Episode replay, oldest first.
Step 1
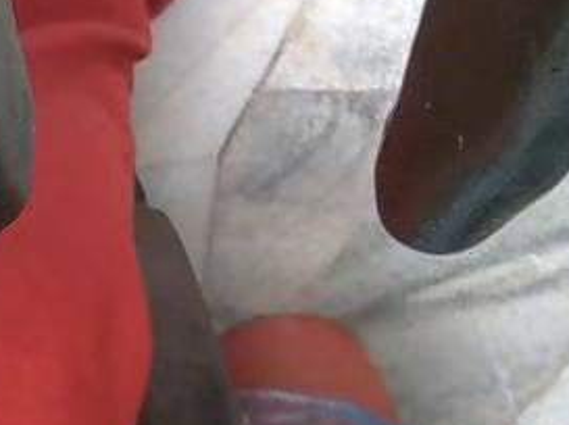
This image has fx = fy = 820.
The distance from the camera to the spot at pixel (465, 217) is 9.4 centimeters.
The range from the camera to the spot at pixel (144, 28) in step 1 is 52.7 centimeters.
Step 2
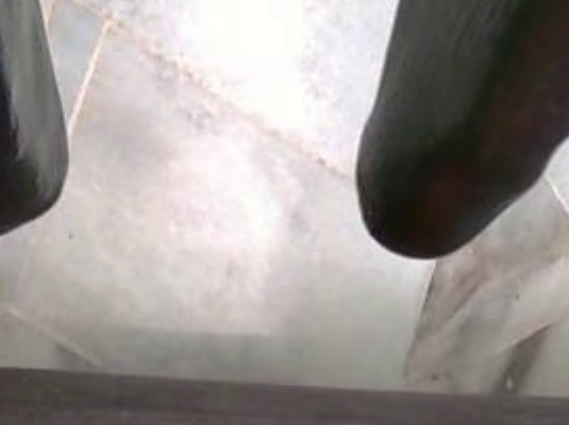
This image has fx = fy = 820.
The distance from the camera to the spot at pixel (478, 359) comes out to 70.5 centimeters.
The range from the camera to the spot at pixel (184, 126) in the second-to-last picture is 70.4 centimeters.
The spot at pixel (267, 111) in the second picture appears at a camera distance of 66.0 centimeters.
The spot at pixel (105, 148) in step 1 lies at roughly 38.5 centimeters from the camera.
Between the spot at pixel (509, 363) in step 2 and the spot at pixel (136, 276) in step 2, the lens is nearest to the spot at pixel (136, 276) in step 2.
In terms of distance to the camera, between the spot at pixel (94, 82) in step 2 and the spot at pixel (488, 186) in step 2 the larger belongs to the spot at pixel (94, 82) in step 2.
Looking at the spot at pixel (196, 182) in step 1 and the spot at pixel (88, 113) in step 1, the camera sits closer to the spot at pixel (88, 113) in step 1.
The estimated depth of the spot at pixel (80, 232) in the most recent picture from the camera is 60.8 centimeters.
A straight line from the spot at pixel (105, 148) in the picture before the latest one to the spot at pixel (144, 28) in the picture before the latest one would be 16.7 centimeters long.
